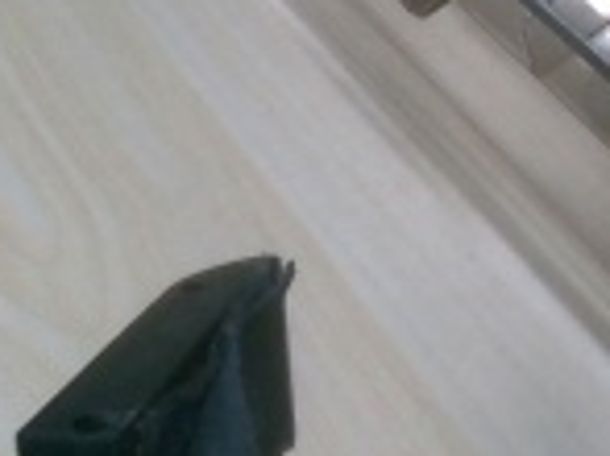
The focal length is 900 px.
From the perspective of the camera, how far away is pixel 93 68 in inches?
9.42

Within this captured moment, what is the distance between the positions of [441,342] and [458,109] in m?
0.057

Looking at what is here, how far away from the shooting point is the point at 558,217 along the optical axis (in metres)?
0.185

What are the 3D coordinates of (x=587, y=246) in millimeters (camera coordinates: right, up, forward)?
(58, -4, 180)

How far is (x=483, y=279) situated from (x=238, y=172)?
63mm

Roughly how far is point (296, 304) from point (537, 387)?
0.174 feet

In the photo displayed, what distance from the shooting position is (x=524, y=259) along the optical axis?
0.599 ft

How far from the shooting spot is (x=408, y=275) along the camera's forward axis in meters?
0.188

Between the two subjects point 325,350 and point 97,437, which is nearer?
point 97,437

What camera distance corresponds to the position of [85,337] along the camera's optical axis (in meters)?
0.202

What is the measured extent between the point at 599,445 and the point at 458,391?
1.15 inches

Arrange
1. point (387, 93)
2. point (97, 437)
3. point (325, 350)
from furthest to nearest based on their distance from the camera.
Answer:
point (387, 93) → point (325, 350) → point (97, 437)

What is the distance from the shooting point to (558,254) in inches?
7.12

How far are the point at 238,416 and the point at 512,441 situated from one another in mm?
92

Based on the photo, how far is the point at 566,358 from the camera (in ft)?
0.558

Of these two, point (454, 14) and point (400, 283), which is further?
point (454, 14)

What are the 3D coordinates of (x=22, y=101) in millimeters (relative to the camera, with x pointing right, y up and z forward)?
(-65, 30, 240)

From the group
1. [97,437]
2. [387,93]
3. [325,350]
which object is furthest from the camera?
[387,93]

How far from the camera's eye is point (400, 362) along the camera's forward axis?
0.179 meters

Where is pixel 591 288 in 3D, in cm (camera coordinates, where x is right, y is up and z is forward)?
(5.8, -1.2, 17.6)

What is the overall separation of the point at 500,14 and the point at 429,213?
1.91 inches

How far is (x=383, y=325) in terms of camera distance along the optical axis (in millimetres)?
184

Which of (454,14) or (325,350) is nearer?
(325,350)
